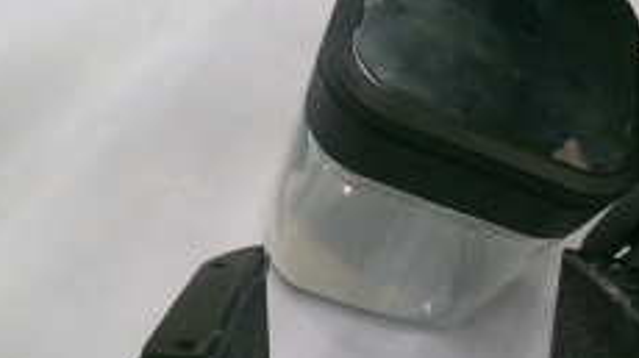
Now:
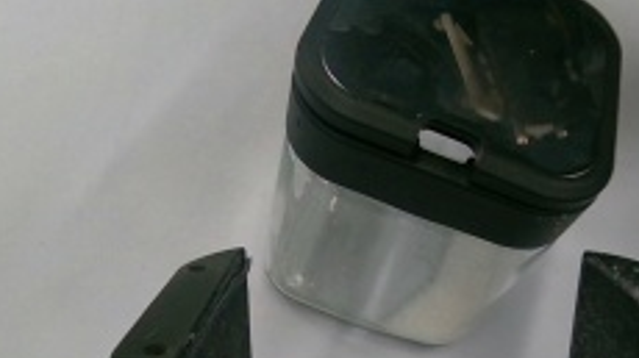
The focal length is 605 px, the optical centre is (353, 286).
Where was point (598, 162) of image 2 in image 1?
moved
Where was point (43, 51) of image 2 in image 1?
out of view
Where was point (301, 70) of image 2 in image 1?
moved
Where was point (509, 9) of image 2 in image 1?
moved
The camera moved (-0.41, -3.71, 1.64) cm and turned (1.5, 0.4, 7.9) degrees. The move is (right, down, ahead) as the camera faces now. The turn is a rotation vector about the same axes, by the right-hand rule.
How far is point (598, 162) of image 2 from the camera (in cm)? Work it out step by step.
Same point in image 1: it moved, so can't triangulate
Depth ≈ 13.3 cm
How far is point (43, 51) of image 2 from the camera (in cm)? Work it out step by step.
Same point in image 1: out of view, so can't triangulate
Depth ≈ 22.1 cm
